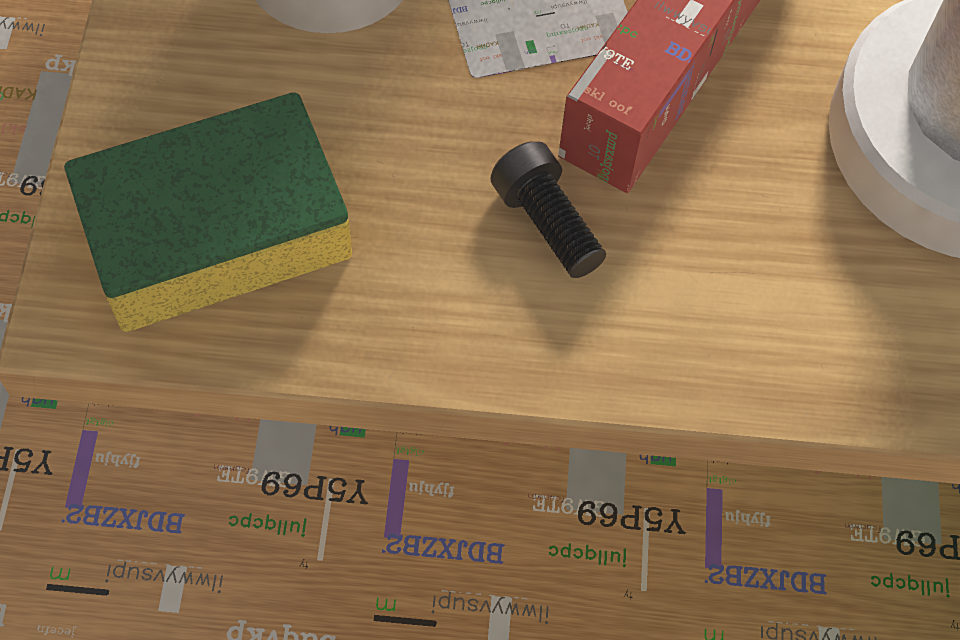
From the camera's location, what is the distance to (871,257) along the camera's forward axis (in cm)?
66.5

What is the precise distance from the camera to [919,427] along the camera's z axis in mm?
628

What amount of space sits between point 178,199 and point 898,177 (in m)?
0.319

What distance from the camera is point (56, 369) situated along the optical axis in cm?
62.9

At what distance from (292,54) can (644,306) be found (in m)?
0.216

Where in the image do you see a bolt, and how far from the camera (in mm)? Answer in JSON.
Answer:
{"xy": [547, 205], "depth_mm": 647}

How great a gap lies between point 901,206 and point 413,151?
22.7cm

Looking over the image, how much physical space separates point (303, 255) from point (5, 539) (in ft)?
2.648

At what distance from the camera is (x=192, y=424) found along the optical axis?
1.378 metres

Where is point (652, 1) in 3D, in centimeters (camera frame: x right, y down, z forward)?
(8.0, -14.7, 66.4)

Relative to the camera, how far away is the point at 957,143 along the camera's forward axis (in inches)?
25.19

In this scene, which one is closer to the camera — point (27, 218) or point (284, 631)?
point (284, 631)

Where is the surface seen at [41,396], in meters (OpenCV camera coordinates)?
(-0.198, 0.035, 0.651)

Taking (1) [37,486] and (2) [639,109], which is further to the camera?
(1) [37,486]

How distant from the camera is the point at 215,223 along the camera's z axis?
2.029ft

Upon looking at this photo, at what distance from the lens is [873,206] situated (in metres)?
0.667

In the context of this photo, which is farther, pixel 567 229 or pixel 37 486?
pixel 37 486

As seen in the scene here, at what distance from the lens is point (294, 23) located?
711 millimetres
